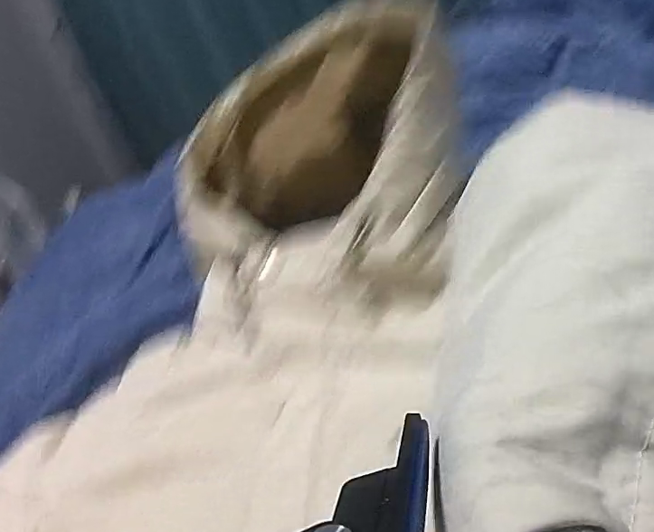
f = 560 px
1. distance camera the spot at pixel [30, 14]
219.6 cm
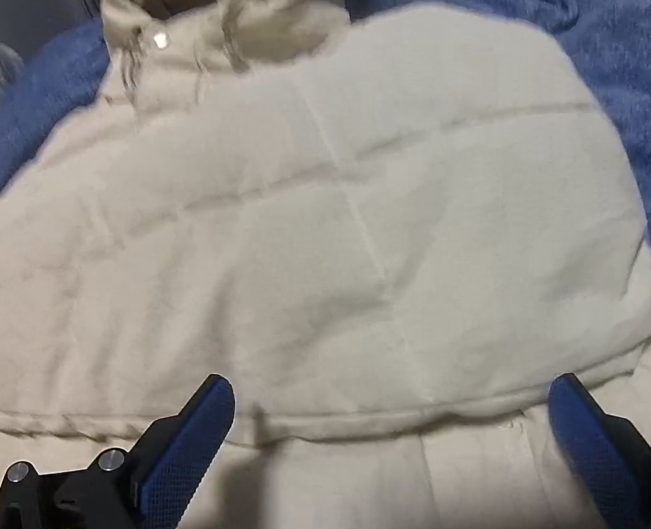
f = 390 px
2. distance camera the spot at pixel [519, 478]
9.2 cm
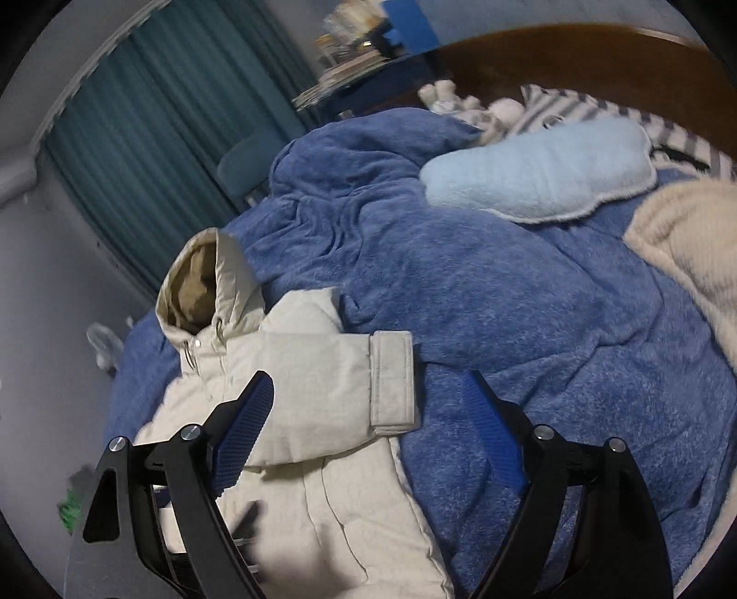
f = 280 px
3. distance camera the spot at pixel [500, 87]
70.5 cm
